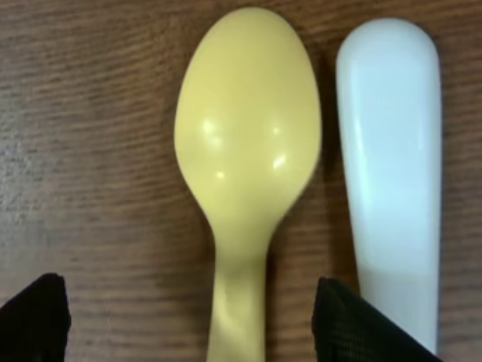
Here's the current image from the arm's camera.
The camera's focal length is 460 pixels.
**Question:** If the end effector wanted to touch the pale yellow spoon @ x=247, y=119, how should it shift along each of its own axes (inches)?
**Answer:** Right by 0.5 in, up by 1.2 in and forward by 0.9 in.

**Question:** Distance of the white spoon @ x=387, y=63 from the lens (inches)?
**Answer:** About 3.9 in.

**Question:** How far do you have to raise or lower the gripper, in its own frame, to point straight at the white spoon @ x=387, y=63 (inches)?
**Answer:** Up by 1.7 in.

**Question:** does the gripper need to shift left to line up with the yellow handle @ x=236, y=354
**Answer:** Nope.

